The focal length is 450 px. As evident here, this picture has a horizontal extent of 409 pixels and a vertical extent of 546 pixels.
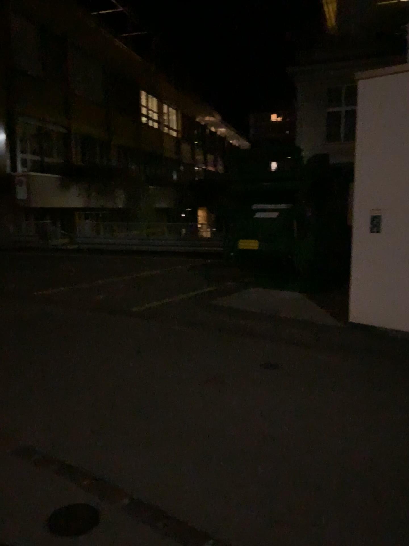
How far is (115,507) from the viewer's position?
2.46 meters

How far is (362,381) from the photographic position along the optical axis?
4.45 metres

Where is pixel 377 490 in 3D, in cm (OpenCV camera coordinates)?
(103, 132, 269)

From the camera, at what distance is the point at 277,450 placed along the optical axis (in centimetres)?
311

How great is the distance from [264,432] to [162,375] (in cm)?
144

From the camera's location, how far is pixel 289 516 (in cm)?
244

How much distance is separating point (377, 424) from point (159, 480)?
180cm

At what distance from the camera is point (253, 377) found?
4500 mm

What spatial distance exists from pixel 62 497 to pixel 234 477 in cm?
101

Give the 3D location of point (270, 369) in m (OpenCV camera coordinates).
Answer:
(0.70, 1.07, 4.76)

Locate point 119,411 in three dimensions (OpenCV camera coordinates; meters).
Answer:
(-0.68, 1.16, 3.67)

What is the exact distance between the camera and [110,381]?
4301mm

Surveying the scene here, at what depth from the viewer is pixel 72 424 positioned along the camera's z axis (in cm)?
343

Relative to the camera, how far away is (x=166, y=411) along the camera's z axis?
3.68 m

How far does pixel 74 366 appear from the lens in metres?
4.68
